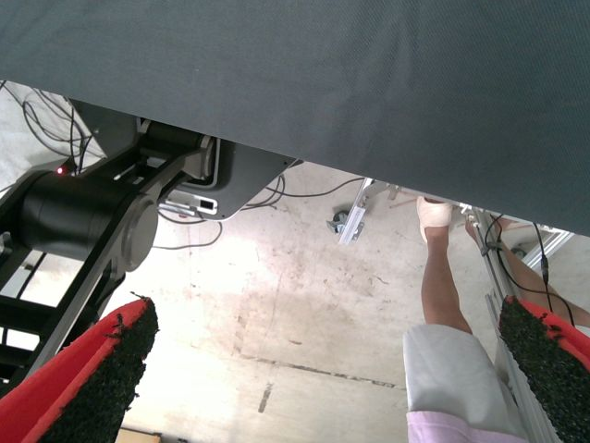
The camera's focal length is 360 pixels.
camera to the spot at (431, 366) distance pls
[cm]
approx. 83.8 cm

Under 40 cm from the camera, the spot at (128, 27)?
yes

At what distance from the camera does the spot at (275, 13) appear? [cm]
approx. 17.6 cm

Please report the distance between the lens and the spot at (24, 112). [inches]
approx. 49.9 in

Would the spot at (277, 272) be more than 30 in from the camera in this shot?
yes

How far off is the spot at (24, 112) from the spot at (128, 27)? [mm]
approx. 1418 mm

